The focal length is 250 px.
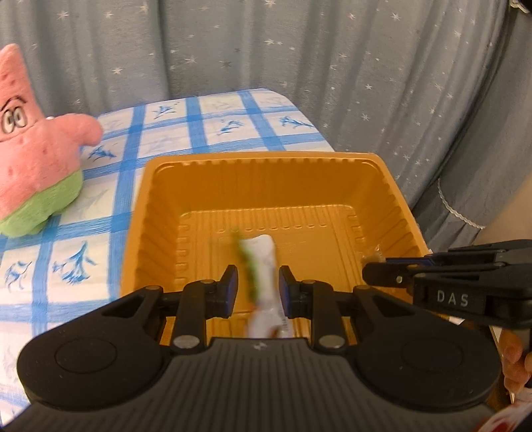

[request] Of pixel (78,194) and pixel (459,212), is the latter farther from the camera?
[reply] Yep.
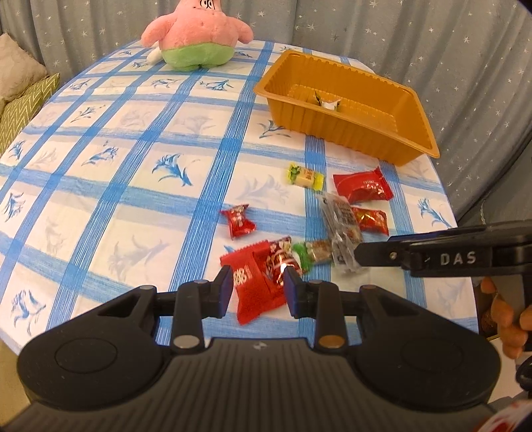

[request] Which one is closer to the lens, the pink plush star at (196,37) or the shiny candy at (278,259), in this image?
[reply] The shiny candy.
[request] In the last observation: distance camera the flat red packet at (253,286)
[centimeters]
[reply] About 19.1 cm.
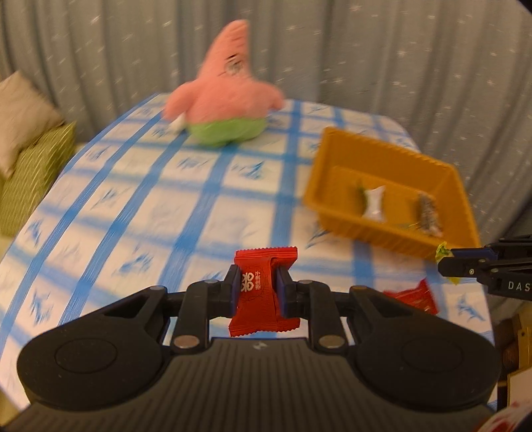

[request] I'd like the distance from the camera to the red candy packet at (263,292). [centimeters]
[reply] About 13.8 cm.
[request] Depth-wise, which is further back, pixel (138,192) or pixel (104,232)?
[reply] Pixel (138,192).
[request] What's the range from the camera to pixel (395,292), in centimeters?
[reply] About 27.6 cm.
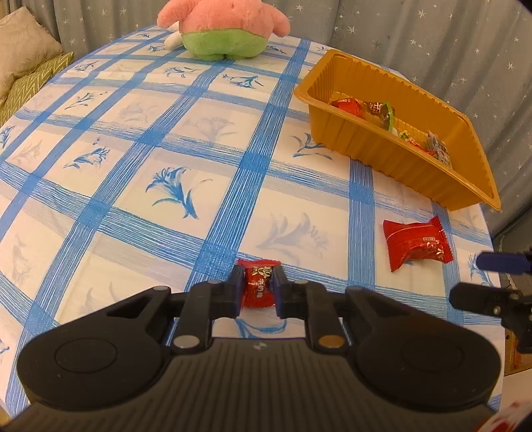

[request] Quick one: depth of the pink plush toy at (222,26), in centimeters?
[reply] About 31.4 cm.
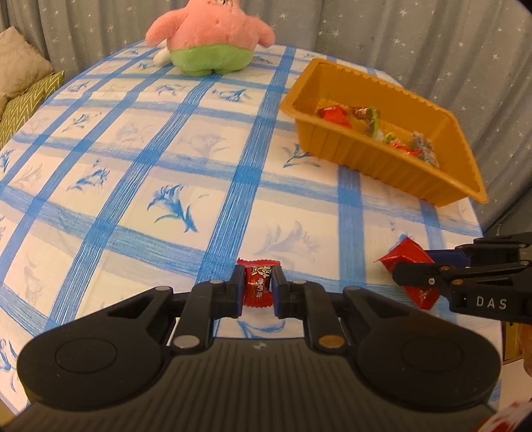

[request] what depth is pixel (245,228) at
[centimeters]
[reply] About 22.7 cm.
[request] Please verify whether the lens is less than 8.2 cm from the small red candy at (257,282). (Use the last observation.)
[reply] Nope.
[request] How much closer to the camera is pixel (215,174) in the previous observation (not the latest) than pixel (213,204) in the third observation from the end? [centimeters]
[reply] 14.0 cm.
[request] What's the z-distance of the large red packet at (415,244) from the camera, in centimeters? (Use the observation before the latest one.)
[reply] About 18.4 cm.
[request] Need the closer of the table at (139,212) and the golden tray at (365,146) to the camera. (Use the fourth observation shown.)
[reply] The table.
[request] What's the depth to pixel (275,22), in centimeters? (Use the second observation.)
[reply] About 59.6 cm.
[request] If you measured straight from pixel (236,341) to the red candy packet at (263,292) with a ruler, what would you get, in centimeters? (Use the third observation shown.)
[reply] About 7.9 cm.
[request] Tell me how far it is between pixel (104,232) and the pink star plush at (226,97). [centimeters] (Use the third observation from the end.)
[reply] About 29.9 cm.
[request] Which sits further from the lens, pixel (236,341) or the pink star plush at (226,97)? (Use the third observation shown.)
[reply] The pink star plush at (226,97).
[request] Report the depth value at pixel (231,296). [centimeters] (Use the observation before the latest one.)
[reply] About 9.7 cm.
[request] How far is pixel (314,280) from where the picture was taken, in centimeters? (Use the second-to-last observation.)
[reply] About 18.4 cm.
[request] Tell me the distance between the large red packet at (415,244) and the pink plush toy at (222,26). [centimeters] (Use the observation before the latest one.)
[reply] About 39.9 cm.
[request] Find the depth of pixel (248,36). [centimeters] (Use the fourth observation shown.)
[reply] About 34.4 cm.
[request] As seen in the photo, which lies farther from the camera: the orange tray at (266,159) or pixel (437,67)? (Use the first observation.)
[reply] Pixel (437,67).
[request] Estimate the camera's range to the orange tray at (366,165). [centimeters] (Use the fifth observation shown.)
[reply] About 27.1 cm.
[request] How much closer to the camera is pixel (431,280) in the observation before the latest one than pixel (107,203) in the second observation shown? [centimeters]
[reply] 5.8 cm.
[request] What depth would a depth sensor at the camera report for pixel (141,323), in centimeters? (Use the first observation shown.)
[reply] About 6.5 cm.
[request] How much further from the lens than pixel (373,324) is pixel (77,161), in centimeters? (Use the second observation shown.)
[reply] About 21.7 cm.
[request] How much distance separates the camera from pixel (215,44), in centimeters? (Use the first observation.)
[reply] About 48.8 cm.
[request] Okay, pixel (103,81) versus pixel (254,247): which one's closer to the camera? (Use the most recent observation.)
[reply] Pixel (254,247).
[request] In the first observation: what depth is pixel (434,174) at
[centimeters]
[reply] About 101.8 cm.
